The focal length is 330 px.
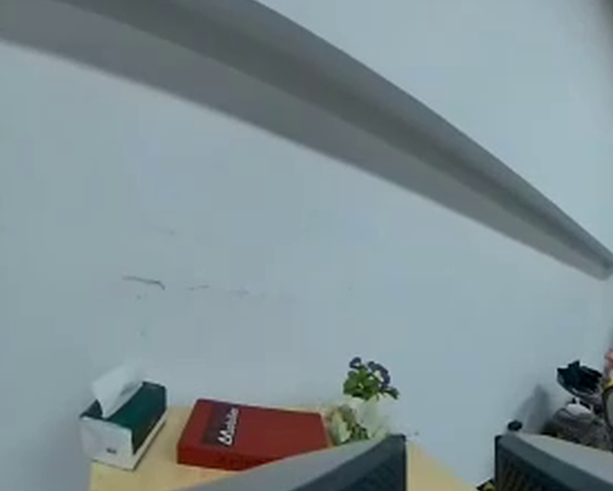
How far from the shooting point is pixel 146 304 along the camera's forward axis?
0.656 metres

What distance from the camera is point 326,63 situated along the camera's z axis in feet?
2.160

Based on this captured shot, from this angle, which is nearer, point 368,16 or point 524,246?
point 368,16

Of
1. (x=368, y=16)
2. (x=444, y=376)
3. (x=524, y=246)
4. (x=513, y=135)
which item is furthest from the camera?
(x=524, y=246)

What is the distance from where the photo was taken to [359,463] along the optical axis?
8.9 cm

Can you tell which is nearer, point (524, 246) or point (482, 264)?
point (482, 264)

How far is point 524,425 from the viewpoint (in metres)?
1.366

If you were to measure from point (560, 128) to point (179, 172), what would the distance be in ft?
4.005

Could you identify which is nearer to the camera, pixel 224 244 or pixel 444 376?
pixel 224 244

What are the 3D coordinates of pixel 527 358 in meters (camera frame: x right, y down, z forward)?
(1.003, 0.540, 1.283)

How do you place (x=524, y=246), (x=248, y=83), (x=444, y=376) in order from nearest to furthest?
(x=248, y=83) < (x=444, y=376) < (x=524, y=246)

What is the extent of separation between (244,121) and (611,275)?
2.589m

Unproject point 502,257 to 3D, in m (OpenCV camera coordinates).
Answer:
(0.716, 0.037, 1.101)

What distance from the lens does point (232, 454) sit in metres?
0.498

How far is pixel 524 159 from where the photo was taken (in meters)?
0.876

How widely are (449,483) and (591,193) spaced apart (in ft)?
4.697

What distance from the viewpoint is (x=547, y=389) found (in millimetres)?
1446

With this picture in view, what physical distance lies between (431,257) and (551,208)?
23.31 inches

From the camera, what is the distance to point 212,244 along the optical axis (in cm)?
69.9

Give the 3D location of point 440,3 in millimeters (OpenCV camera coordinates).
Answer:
(266, -589, 677)

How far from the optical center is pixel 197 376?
2.300 feet

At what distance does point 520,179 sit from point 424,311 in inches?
20.51

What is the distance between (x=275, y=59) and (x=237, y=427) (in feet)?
2.306
